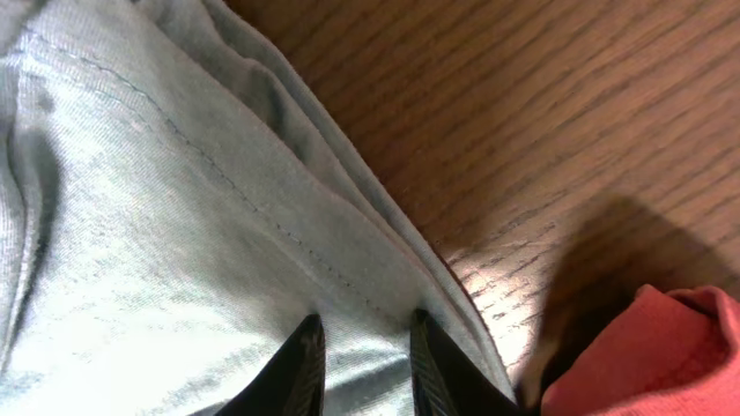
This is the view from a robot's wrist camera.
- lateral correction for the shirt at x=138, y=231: Left
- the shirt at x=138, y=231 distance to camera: 9 cm
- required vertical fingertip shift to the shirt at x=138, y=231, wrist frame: Up by 3 cm
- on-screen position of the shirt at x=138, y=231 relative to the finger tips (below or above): Above
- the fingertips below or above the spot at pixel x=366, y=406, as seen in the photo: Above
